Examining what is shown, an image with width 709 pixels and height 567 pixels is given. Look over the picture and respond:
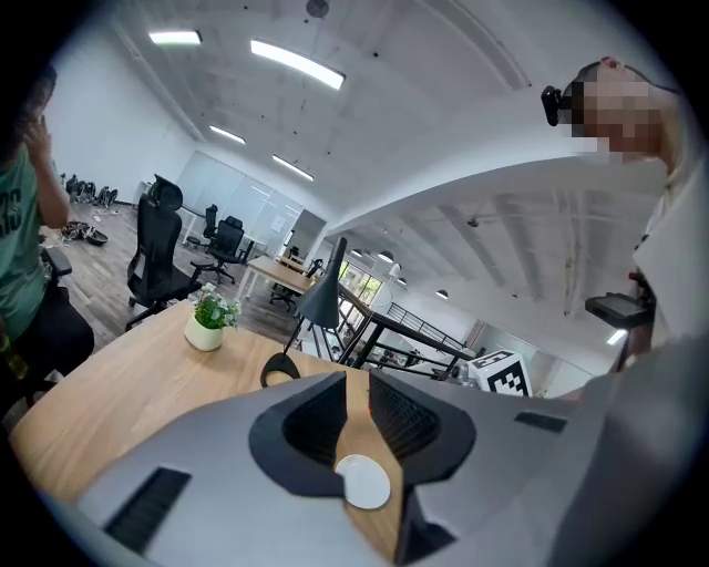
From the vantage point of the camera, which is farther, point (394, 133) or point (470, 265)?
point (470, 265)

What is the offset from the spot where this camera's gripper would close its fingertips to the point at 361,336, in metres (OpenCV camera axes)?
(0.038, 0.355, 1.192)

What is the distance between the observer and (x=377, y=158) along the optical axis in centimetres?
307.3

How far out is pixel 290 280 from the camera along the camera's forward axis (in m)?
2.01

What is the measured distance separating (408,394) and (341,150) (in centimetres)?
464.2

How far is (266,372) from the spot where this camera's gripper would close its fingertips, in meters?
0.54

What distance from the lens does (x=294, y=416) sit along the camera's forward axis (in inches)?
2.30

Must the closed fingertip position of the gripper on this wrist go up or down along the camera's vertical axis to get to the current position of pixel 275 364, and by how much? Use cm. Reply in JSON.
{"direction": "down", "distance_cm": 23.3}

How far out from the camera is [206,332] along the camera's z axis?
39.4cm

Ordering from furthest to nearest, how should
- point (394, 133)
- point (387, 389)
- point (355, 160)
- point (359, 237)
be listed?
1. point (359, 237)
2. point (355, 160)
3. point (394, 133)
4. point (387, 389)

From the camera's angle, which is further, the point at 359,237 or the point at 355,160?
the point at 359,237

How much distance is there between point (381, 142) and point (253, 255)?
450.8cm

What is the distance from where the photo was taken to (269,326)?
2168mm

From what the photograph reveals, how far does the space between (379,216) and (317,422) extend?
258.3cm

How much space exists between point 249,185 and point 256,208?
780 mm

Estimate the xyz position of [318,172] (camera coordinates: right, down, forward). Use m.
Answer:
(-1.123, -3.401, 4.411)

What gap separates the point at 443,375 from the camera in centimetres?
163.8

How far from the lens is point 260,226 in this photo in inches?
178.56

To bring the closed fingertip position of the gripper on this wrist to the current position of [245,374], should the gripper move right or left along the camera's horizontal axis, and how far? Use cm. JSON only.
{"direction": "left", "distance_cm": 34.8}

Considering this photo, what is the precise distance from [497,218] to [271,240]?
5722 mm

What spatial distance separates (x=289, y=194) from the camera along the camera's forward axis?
4621 mm

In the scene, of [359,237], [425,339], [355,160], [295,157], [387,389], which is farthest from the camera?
[359,237]

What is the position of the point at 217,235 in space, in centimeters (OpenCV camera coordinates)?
(-250.5, -90.5, 246.3)

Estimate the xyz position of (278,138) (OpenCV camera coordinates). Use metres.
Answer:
(-2.199, -4.170, 3.606)

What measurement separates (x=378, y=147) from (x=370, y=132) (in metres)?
0.36

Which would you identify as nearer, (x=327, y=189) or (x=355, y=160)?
(x=355, y=160)

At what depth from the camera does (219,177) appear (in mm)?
3654
